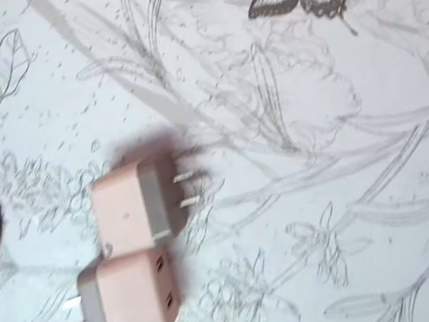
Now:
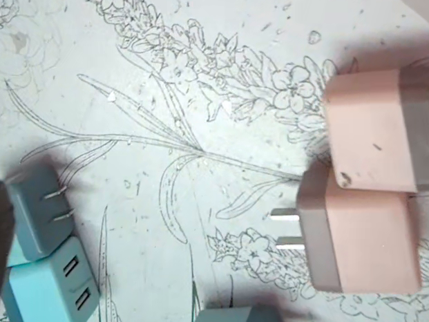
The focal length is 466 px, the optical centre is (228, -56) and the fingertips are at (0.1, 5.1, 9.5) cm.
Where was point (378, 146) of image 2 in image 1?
[126, 214]
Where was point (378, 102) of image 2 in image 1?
[124, 180]
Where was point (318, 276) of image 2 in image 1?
out of view
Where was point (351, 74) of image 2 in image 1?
[118, 168]
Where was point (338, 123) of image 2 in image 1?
[101, 204]
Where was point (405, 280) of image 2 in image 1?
out of view
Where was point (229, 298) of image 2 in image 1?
out of view
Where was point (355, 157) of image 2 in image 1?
[113, 229]
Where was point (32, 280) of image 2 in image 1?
out of view
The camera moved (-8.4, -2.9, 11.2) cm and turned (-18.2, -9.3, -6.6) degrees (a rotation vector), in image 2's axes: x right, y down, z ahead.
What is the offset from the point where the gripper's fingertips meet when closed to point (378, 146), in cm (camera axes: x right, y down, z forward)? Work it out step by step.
In image 1: (126, 214)
Lens distortion: small
With the camera's turn undone = (126, 214) rotated by (18.2, 9.3, 6.6) degrees = (192, 31)
Parallax in x = 192 - 378 = -186 px
Pixels from centre = 192 - 228 = -36 px
Depth = (focal length · move right - pixels from centre · move ahead) / parallax = (466 · (-8.4) - (-36) · 11.2) / (-186) = (-3914.4 - (-403.2)) / (-186) = -3511.2 / (-186) = 18.9 cm
Right of the camera ≈ 6.1 cm
Down from the camera ≈ 7.6 cm
Offset = (right, down, depth) - fingertips = (6.1, 7.6, 18.9) - (0.1, 5.1, 9.5) = (6.0, 2.5, 9.4) cm
Between the fingers? no
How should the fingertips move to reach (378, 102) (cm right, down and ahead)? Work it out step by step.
In image 1: (124, 180)
Lens distortion: small
With the camera's turn undone = (124, 180) rotated by (18.2, 9.3, 6.6) degrees = (192, 4)
Parallax in x = 192 - 378 = -186 px
Pixels from centre = 192 - 228 = -36 px
Depth = (focal length · move right - pixels from centre · move ahead) / parallax = (466 · (-8.4) - (-36) · 11.2) / (-186) = (-3914.4 - (-403.2)) / (-186) = -3511.2 / (-186) = 18.9 cm
Right of the camera ≈ 6.1 cm
Down from the camera ≈ 6.0 cm
Offset = (right, down, depth) - fingertips = (6.1, 6.0, 18.9) - (0.1, 5.1, 9.5) = (6.0, 0.9, 9.4) cm
Between the fingers? no
